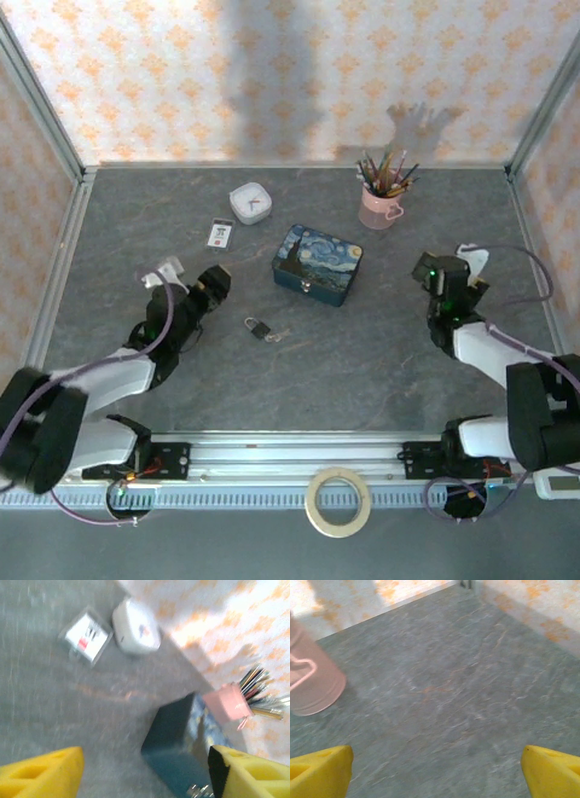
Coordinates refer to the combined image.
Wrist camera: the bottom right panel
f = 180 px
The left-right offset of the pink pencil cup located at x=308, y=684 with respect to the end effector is 16.7 centimeters left.
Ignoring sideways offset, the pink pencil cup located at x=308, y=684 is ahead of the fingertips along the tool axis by 13.7 centimeters.
